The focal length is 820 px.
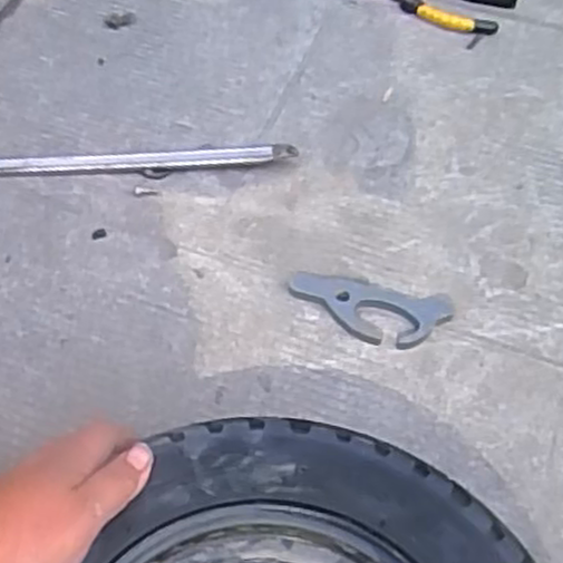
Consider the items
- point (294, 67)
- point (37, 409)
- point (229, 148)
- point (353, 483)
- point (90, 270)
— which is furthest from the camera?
point (294, 67)

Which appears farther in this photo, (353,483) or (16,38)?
(16,38)

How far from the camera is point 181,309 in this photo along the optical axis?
0.610m

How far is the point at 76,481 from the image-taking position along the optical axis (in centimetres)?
41.4

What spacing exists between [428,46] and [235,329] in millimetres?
374

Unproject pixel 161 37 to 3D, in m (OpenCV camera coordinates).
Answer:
(-0.118, -0.238, 0.798)

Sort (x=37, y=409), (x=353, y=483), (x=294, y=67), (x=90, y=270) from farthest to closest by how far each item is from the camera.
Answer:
(x=294, y=67)
(x=90, y=270)
(x=37, y=409)
(x=353, y=483)

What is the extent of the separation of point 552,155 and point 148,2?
0.422 meters

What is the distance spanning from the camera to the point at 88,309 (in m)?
0.607

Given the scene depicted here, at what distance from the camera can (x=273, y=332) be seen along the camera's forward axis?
1.968ft

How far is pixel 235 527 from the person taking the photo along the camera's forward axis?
1.484 ft

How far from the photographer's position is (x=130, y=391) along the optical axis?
1.857ft

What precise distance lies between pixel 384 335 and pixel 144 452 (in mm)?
221

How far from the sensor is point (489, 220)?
2.207ft

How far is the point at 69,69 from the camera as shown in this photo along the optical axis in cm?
77.0

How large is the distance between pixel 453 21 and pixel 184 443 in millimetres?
547

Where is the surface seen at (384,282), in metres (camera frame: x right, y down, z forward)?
(0.078, 0.001, 0.628)

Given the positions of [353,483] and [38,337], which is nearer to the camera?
[353,483]

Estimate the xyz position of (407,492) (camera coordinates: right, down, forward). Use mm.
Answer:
(68, 114, 447)

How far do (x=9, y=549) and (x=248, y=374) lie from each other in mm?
238

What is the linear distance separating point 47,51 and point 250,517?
52.8cm

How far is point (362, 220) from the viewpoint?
0.670m

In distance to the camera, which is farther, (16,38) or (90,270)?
(16,38)
